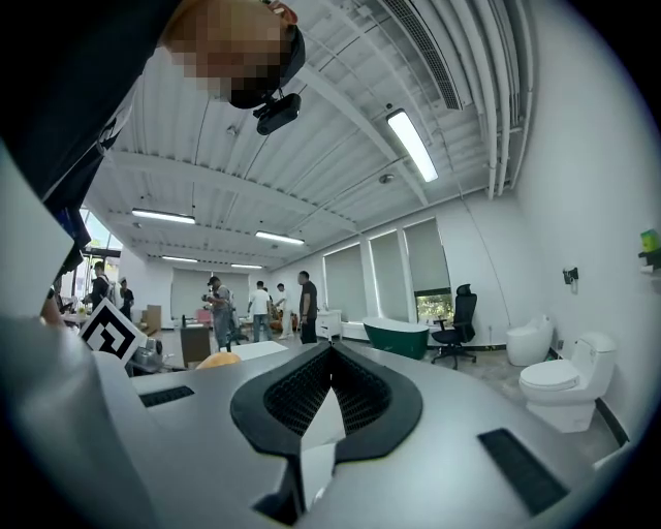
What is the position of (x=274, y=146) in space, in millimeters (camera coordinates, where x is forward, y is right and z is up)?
(1490, -672, 1406)

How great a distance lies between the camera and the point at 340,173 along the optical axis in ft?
6.672

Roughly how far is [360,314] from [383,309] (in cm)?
63.3

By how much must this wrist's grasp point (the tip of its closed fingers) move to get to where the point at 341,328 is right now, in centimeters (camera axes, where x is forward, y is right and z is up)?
(384.3, 25.3, -156.2)

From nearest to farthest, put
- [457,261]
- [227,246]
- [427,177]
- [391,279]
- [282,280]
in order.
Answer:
[427,177], [457,261], [391,279], [227,246], [282,280]

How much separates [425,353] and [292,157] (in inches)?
138.98

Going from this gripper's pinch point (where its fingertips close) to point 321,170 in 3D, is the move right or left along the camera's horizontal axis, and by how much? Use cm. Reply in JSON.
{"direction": "left", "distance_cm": 13.6}

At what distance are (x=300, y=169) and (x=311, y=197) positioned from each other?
674 millimetres

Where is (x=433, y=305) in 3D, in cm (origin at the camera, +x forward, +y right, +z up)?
(264.7, 194.3, -73.9)

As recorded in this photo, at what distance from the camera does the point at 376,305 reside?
3.459 metres

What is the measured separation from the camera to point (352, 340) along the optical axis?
366.4cm

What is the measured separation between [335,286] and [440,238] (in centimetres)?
294.9

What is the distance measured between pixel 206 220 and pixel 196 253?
2.372 metres

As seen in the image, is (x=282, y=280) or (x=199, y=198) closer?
(x=199, y=198)

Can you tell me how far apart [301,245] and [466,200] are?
4.424 meters

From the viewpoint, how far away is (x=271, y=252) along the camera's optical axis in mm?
5184

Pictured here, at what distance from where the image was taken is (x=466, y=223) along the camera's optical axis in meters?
2.211

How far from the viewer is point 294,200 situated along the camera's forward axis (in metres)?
2.492

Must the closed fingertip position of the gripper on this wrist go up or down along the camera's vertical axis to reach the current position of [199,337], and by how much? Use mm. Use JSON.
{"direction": "down", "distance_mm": 1087}

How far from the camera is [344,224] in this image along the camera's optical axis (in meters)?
3.380

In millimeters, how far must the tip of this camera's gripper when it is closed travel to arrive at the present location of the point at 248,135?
2098

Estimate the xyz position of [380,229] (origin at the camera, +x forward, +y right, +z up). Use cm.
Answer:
(352.8, 114.3, 87.0)

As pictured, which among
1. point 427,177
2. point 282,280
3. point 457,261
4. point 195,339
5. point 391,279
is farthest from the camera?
point 282,280

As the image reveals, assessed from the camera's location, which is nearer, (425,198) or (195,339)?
(195,339)

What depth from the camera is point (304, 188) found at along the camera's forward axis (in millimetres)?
2323

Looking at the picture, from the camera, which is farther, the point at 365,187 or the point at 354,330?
the point at 354,330

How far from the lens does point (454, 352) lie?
178.9 centimetres
